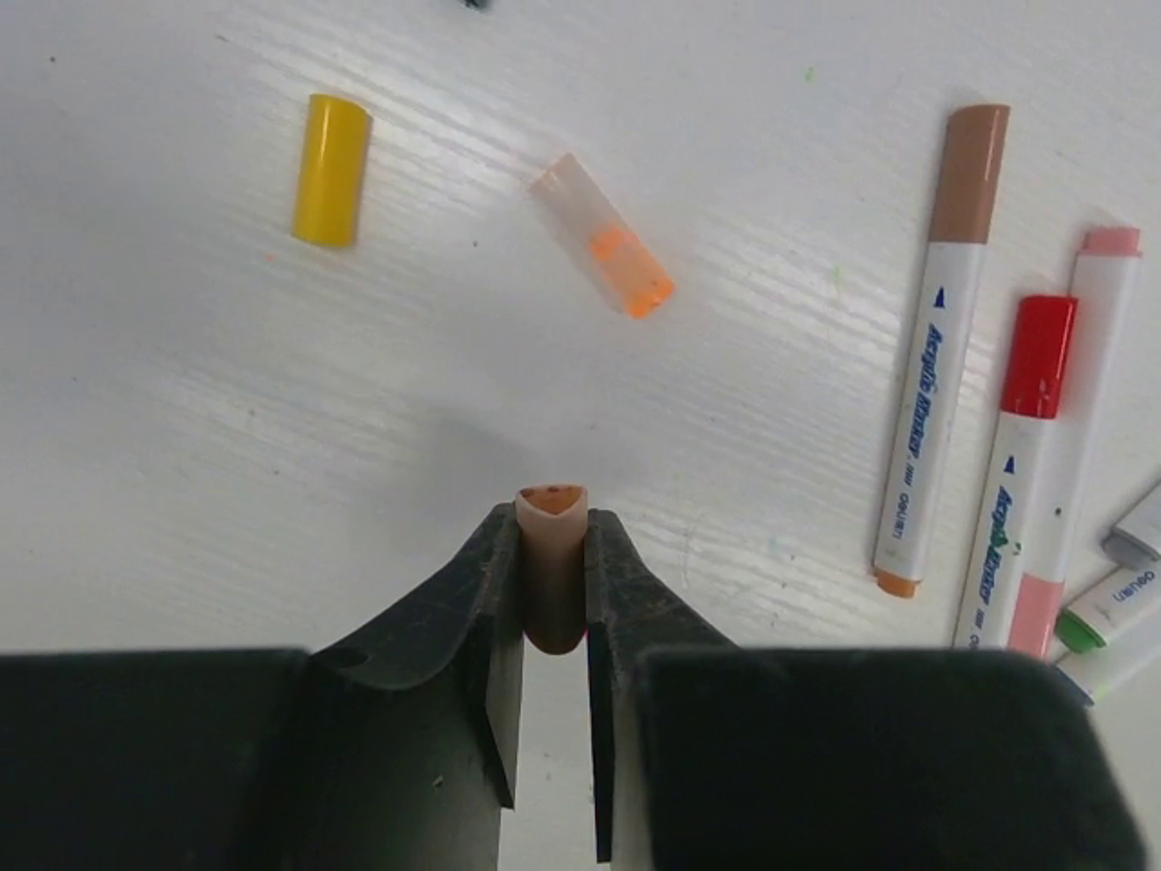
Guess the length of the loose yellow cap at (331,167). Report lengths in m.
Answer:
Approximately 0.031 m.
Actual length of the brown-capped pen at (944,343), please. Report lengths in m.
Answer:
Around 0.122 m long.
Estimate the loose yellow cap at (331,167)'s real width, not how big it looks in the image. Report lengths in m.
Answer:
Around 0.013 m, I'd say.
How far is the brown-capped pen at (944,343) to the red-capped pen at (1016,463)? Report lengths in m.
Answer:
Estimated: 0.040 m.
Estimate how far from the lens the short tan pen cap at (552,577) is. Report lengths in m.
Answer:
Roughly 0.128 m from the viewpoint.
